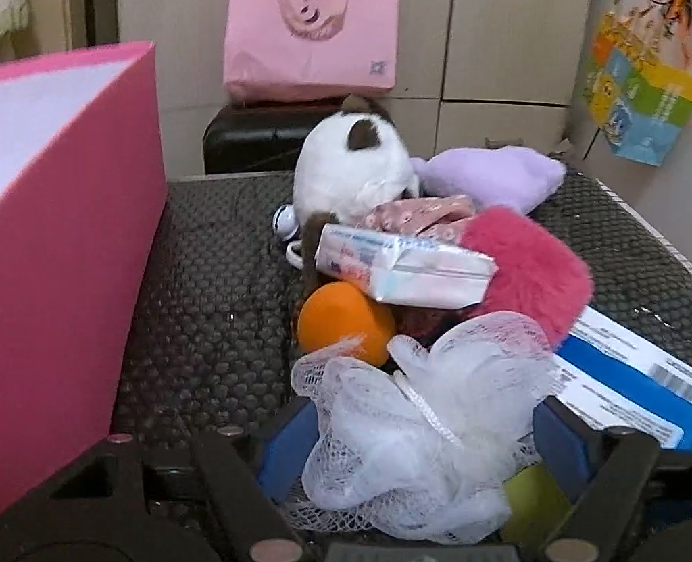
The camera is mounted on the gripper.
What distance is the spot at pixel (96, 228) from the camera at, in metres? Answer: ~0.190 m
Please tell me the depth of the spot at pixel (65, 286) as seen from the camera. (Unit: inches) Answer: ~6.0 in
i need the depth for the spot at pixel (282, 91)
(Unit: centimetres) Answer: ~87.7 cm
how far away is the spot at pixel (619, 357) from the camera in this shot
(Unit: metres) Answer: ~0.196 m
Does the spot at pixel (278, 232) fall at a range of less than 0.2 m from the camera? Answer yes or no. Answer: no
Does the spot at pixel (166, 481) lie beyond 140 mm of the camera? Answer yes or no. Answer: no
